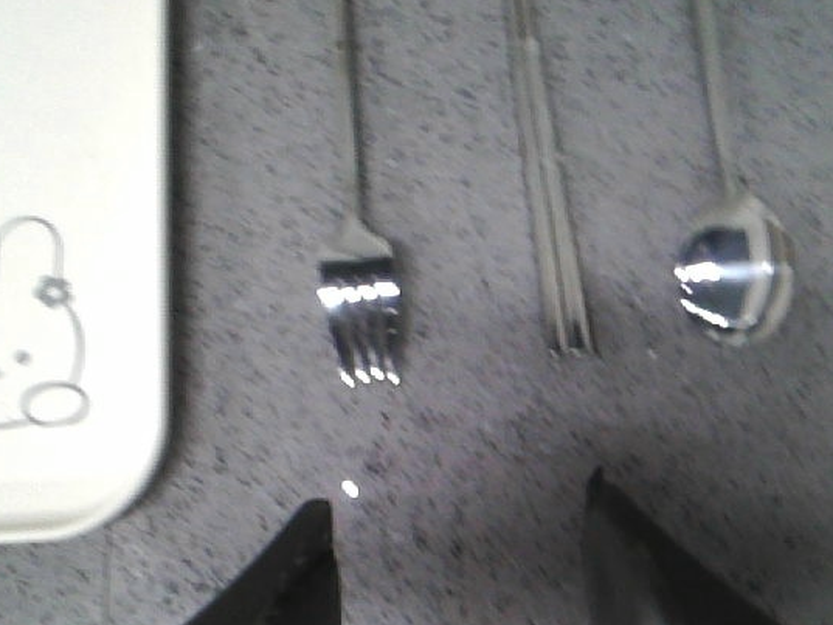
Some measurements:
Which side of the spoon seen at <736, 259>, left or right in the image, would need padding to protect it from a sideways knock against the fork handle seen at <349, 148>?
Left
Consider two statements: the spoon seen at <736, 259> is to the right of the fork handle seen at <349, 148>, and the spoon seen at <736, 259> is to the left of the fork handle seen at <349, 148>. Which statement holds, the first claim or the second claim?
The first claim
